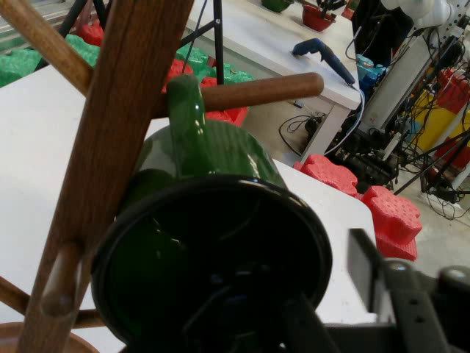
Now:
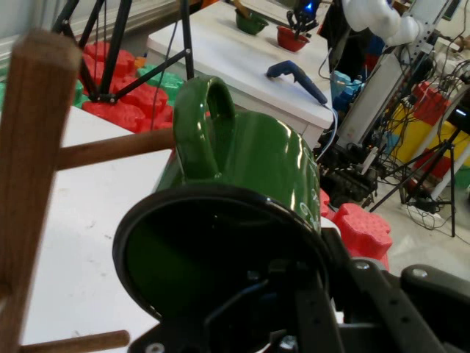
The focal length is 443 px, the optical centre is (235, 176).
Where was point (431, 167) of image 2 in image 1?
[452, 157]
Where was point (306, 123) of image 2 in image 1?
[332, 103]
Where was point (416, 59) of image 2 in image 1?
[444, 43]
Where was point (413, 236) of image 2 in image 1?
[433, 225]
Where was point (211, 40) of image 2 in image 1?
[236, 16]
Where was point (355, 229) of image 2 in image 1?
[385, 212]
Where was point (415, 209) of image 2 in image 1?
[435, 199]
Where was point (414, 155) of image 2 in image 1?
[435, 144]
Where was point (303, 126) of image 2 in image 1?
[329, 106]
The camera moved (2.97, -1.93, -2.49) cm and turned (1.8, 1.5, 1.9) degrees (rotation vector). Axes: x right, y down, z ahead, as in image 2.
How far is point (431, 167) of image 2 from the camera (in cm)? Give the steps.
In image 1: (452, 157)
Lens distortion: small
With the camera's turn undone = (452, 157) rotated by (-1.8, -1.5, -1.9) degrees = (437, 164)
Disparity in x = 437 − 431 = 6 px, too small to triangulate
Depth by eye ≈ 227.0 cm
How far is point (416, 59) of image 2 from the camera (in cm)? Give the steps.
In image 1: (444, 43)
Lens distortion: small
With the camera's turn undone = (444, 43) rotated by (-1.8, -1.5, -1.9) degrees = (424, 53)
Disparity in x = 424 − 416 = 8 px, too small to triangulate
Depth by eye ≈ 194.1 cm
